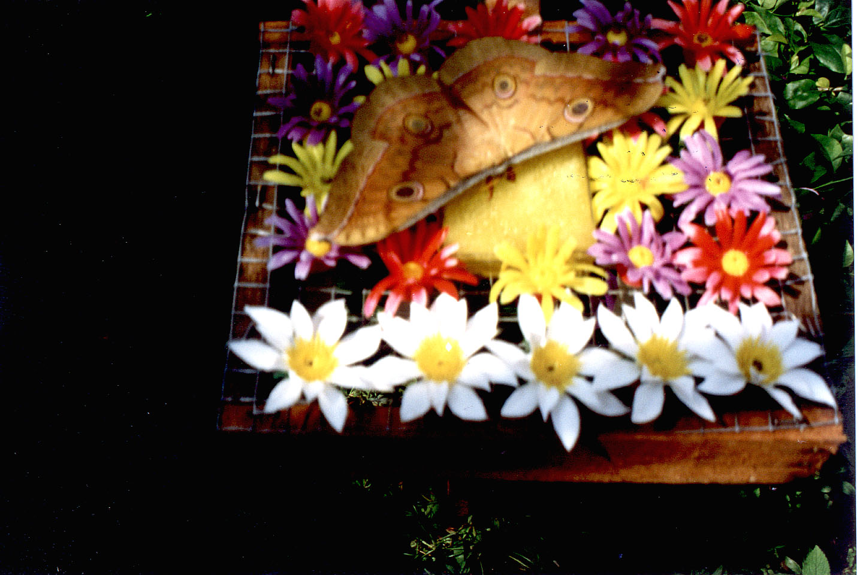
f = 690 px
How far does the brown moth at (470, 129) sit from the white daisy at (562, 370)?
9.1 centimeters
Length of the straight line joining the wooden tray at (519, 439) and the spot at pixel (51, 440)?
20.9 centimeters
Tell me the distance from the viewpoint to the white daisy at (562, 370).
23.9 centimeters
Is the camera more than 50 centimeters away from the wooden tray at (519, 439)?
nope
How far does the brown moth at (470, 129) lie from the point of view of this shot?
24.5 centimeters
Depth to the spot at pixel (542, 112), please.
24.7 centimeters
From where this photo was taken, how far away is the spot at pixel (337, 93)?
26.8 centimeters
